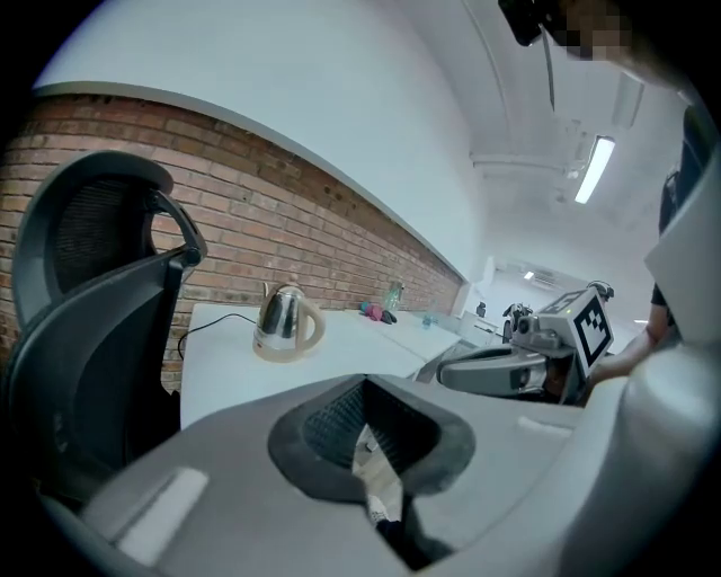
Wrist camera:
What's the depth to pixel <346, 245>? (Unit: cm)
97.7
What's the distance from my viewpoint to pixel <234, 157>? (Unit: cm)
46.1
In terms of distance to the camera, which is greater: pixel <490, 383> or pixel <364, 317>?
pixel <364, 317>
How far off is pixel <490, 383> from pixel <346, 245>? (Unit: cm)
94.8
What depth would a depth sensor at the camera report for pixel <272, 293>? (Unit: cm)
42.4
